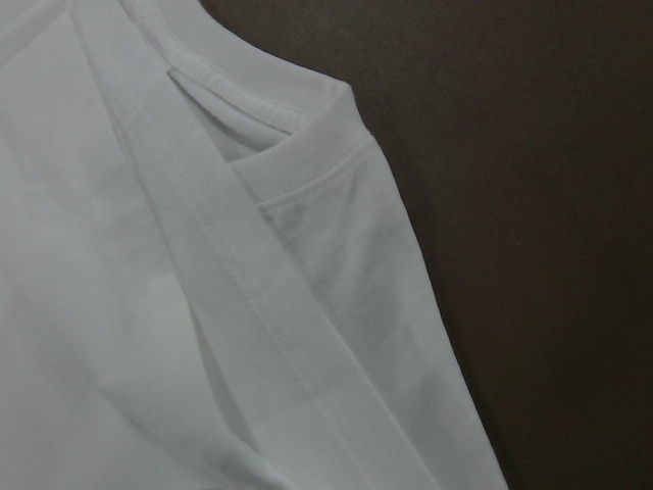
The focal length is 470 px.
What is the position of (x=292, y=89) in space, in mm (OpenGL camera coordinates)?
(-15, 63, -193)

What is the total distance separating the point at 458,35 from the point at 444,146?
0.046 meters

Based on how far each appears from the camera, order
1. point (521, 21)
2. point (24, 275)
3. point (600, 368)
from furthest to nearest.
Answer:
point (24, 275)
point (521, 21)
point (600, 368)

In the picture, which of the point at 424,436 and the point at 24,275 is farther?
the point at 24,275

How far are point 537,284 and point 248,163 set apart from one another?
0.395ft

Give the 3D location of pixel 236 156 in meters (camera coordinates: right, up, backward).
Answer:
(-0.038, 0.036, -0.194)

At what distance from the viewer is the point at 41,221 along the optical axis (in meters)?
0.207

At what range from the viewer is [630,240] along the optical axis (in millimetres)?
168

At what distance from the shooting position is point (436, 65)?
188mm

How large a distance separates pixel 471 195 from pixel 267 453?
124 millimetres

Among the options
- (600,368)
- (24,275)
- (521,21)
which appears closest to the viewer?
(600,368)

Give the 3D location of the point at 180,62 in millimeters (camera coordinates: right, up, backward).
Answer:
(-64, 78, -205)

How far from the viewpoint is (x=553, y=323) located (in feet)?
0.553

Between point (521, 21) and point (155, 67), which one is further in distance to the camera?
point (155, 67)

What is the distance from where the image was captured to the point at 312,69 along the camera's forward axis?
19.7cm

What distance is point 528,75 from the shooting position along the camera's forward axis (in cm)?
18.2

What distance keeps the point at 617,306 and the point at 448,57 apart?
112 mm

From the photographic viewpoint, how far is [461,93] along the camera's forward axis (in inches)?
7.27

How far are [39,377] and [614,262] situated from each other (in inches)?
9.13

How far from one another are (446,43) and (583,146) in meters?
0.066

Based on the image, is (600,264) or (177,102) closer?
(600,264)

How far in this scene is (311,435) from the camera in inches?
6.90

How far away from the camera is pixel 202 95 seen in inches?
7.90
